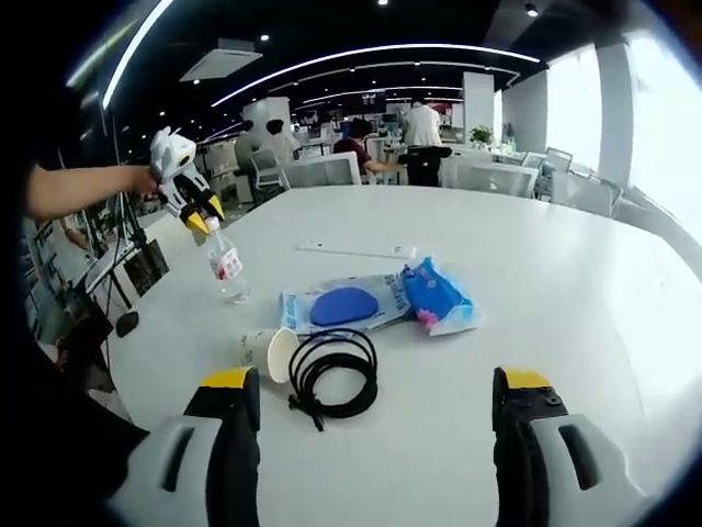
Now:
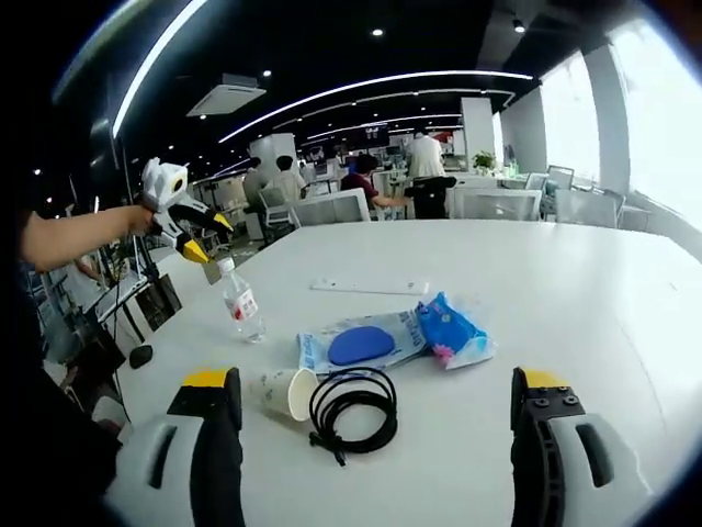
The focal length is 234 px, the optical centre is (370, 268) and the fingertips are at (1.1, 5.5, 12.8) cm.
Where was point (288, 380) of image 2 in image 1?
[267, 340]
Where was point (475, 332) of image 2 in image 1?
[461, 299]
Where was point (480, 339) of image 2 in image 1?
[466, 308]
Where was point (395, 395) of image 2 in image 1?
[376, 359]
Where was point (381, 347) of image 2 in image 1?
[364, 309]
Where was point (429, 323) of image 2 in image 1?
[414, 287]
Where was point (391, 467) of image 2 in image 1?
[370, 433]
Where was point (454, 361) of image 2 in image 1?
[438, 328]
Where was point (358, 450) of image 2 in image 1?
[337, 415]
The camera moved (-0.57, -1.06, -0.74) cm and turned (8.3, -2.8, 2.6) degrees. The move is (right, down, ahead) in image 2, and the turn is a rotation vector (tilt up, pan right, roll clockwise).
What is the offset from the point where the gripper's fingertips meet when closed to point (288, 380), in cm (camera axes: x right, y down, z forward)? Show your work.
In image 1: (267, 340)
Lens distortion: too large to triangulate
Estimated depth: about 27.2 cm
Right of the camera: about -10.9 cm
Down from the camera: about 14.9 cm
From the fingertips = (right, down, depth) - fingertips = (-10.9, 14.9, 27.2) - (1.1, 5.5, 12.8) = (-12.0, 9.4, 14.4) cm
Between the fingers? no
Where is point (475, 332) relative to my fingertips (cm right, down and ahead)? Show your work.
In image 1: (461, 299)
Lens distortion: small
With the camera's turn undone = (461, 299) rotated by (-8.3, 2.8, -2.6) degrees = (480, 331)
Shift in x = 480 - 475 = 5 px, too small to triangulate
Estimated depth: about 30.4 cm
Right of the camera: about 15.2 cm
Down from the camera: about 9.2 cm
From the fingertips = (right, down, depth) - fingertips = (15.2, 9.2, 30.4) - (1.1, 5.5, 12.8) = (14.1, 3.7, 17.6) cm
Between the fingers? no
